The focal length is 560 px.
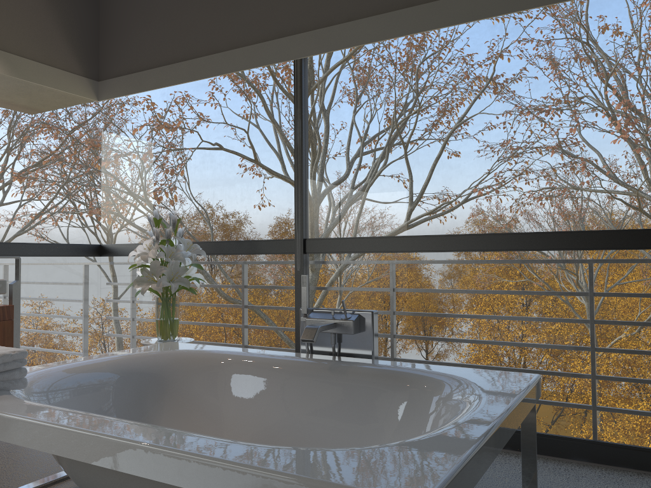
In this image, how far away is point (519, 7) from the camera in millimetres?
2801

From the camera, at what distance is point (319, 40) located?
336cm

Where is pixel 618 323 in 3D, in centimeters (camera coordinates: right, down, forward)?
(285, 83, 549)

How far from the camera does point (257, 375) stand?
2.60 m

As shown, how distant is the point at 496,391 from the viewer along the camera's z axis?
1905mm

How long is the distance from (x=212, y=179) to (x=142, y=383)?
11.7 feet

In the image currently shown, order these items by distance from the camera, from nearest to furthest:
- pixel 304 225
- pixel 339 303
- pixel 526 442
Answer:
pixel 526 442, pixel 304 225, pixel 339 303

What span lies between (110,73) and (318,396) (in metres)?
3.13

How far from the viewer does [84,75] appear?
4.23m

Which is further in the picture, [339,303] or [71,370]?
[339,303]

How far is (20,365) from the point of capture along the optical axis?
6.70 ft

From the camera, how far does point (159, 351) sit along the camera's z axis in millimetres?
2805

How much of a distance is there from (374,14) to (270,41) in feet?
2.32

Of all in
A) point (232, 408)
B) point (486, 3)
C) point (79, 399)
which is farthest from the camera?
point (486, 3)

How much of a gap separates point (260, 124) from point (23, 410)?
4422mm

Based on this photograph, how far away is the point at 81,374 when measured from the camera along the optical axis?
245 cm

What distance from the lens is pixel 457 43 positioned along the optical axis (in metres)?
5.05

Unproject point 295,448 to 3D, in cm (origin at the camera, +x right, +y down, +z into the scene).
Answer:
(-7, 50, 135)

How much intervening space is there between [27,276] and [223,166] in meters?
2.36

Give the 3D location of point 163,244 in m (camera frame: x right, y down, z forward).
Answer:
(-0.96, 0.04, 3.34)

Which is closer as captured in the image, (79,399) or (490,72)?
(79,399)

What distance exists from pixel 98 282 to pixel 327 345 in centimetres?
495
